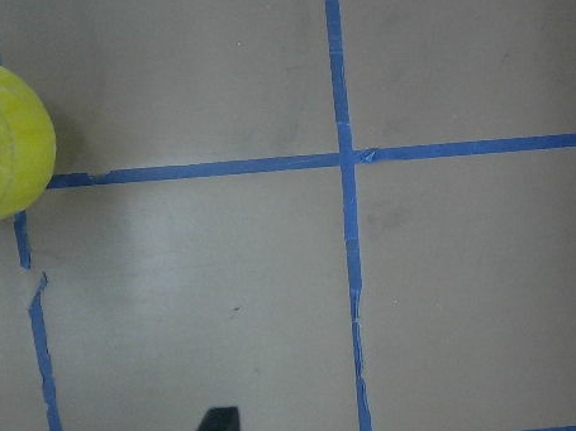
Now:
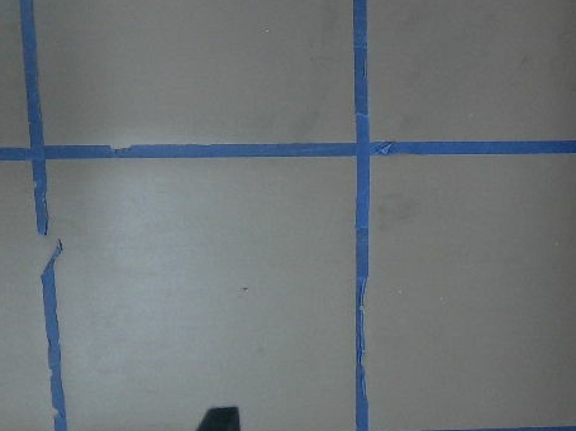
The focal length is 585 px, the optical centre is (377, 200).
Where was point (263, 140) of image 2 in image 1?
[244, 157]
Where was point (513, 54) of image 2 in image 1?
[495, 50]
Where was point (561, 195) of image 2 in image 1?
[554, 191]
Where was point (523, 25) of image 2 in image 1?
[503, 19]
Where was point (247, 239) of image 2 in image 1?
[235, 258]
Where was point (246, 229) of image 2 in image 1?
[233, 248]
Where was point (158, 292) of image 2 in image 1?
[149, 318]
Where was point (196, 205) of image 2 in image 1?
[180, 227]
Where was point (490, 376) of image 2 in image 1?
[494, 379]
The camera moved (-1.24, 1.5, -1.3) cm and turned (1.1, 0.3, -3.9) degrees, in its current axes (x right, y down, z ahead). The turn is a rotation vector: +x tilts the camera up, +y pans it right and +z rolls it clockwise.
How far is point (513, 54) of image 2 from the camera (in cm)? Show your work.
Same point in image 1: (495, 50)
Lens distortion: small
Corrected for the turn = (495, 50) rotated by (-1.1, -0.3, 3.9) degrees = (501, 70)
Parallax in y = 70 - 54 = 16 px
Pixels from centre = 70 - 200 = -130 px
Depth = (focal length · move down - pixels from centre · move ahead) / parallax = (585 · 1.5 - (-130) · (-1.3)) / 16 = (877.5 - 169) / 16 = 708.5 / 16 = 44.3 cm
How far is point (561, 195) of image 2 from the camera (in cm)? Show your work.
Same point in image 1: (554, 191)
Lens distortion: small
Corrected for the turn = (554, 191) rotated by (-1.1, -0.3, 3.9) degrees = (550, 214)
Parallax in y = 214 - 195 = 19 px
Pixels from centre = 214 - 200 = 14 px
Depth = (focal length · move down - pixels from centre · move ahead) / parallax = (585 · 1.5 - 14 · (-1.3)) / 19 = (877.5 - (-18.2)) / 19 = 895.7 / 19 = 47.1 cm
